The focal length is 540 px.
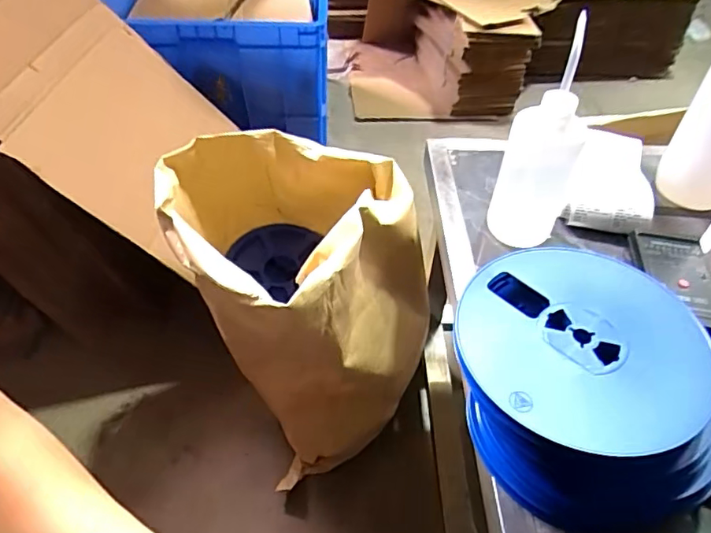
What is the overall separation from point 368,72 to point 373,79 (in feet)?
0.308

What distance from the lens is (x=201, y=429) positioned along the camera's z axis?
89.8 centimetres

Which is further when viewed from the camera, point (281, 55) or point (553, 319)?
point (281, 55)

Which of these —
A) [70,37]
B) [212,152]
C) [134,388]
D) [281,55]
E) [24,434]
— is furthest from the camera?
[281,55]

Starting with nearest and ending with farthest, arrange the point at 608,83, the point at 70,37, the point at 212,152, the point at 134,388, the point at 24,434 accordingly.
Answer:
the point at 24,434
the point at 212,152
the point at 70,37
the point at 134,388
the point at 608,83

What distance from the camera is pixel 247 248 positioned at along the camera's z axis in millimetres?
870

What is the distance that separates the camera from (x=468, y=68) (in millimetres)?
1402

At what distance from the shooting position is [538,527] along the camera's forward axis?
0.381 metres

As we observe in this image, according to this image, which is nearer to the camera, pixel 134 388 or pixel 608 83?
pixel 134 388

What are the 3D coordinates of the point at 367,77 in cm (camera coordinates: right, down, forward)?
(3.7, -58.1, 165.3)

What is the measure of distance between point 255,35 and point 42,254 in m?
0.569

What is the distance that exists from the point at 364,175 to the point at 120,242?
385 mm

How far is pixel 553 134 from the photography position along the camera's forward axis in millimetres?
493

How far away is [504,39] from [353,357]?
1.090 m

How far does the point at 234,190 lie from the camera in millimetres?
814

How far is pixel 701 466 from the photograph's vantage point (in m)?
0.335

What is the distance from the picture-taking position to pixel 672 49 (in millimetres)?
1530

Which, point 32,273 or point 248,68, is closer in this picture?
point 32,273

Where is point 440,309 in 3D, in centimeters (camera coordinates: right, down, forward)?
(14.3, 7.1, 89.4)

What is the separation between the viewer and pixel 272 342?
2.006 feet

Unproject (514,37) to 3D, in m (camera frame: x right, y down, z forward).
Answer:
(0.405, -0.583, 1.352)

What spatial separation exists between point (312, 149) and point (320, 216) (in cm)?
12.9

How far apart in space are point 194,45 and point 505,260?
3.000 ft
